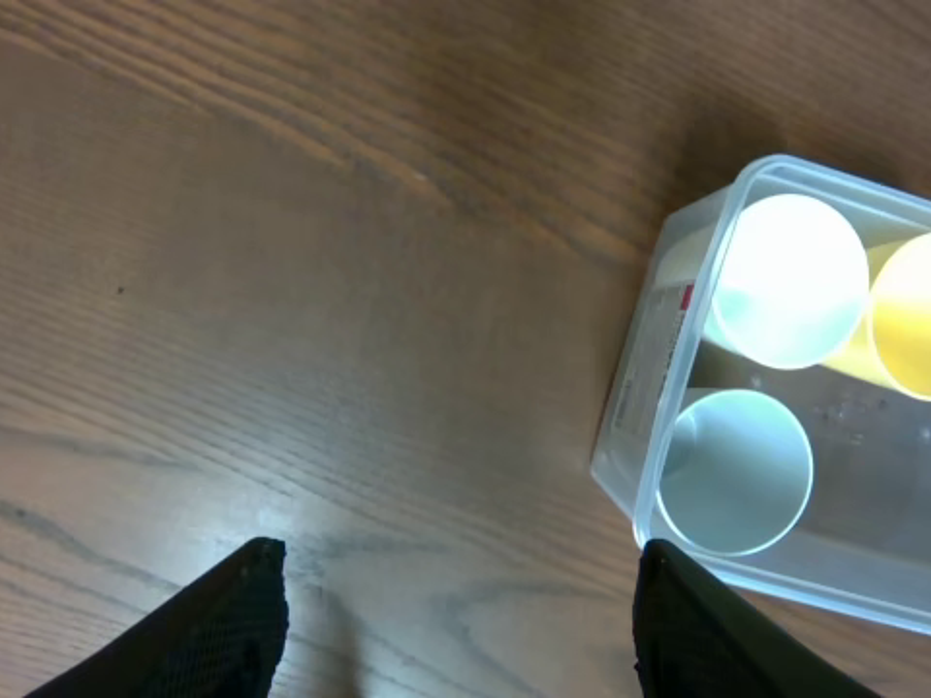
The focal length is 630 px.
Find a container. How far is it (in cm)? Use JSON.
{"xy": [922, 549], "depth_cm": 39.8}
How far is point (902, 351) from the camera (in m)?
0.297
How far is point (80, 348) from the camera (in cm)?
33.1
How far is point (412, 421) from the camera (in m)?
0.355
